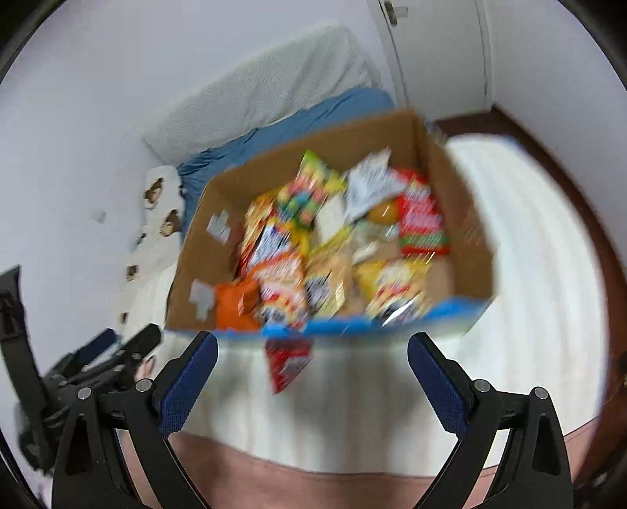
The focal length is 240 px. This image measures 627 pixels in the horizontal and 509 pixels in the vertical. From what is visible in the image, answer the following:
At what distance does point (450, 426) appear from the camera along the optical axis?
0.060m

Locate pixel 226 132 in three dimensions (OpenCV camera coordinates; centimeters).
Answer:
(-56.5, -89.2, 137.5)

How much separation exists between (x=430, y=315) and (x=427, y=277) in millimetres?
125

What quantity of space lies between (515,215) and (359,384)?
0.287 m

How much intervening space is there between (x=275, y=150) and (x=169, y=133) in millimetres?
1547

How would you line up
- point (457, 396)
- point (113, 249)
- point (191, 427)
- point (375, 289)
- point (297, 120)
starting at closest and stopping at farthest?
point (457, 396)
point (375, 289)
point (191, 427)
point (113, 249)
point (297, 120)

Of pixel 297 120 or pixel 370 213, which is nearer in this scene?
pixel 370 213

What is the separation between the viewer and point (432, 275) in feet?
0.827

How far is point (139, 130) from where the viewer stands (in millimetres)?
1222

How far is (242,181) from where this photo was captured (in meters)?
0.364

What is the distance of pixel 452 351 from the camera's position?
210mm

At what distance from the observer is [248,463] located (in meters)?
0.242

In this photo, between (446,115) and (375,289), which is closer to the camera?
(375,289)

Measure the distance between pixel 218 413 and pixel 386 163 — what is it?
0.428 metres

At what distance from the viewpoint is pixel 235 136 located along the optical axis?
1.414 metres

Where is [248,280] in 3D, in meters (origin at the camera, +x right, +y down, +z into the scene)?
(-0.085, 0.021, 0.320)

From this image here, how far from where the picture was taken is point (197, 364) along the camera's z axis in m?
0.084
